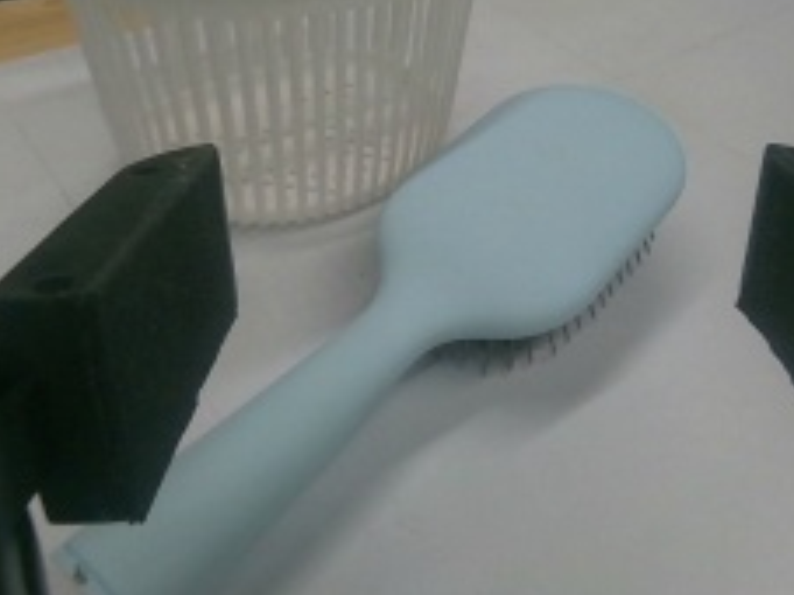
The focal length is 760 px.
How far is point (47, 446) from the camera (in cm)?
7.5
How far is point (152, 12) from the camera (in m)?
0.203
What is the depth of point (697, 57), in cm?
39.6
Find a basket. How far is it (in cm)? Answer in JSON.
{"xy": [323, 33], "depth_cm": 21.8}
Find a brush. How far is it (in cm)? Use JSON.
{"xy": [526, 215], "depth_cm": 22.6}
